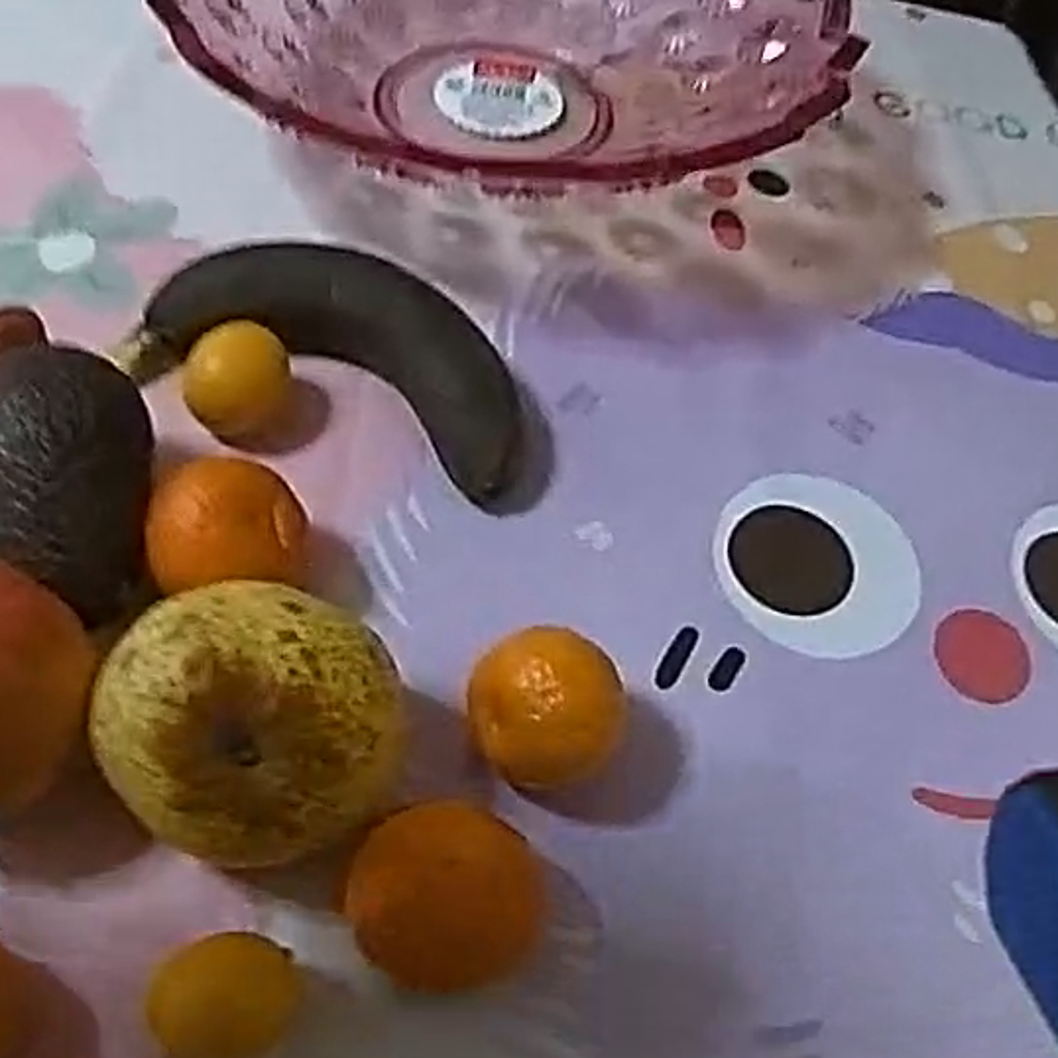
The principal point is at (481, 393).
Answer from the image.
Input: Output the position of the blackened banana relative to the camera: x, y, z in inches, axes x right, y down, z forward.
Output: (-1.6, -1.2, 14.9)
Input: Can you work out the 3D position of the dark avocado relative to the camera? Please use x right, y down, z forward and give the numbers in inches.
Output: (-4.5, 0.5, 11.8)
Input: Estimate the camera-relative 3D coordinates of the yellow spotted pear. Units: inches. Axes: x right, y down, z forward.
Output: (-2.1, 2.5, 10.0)
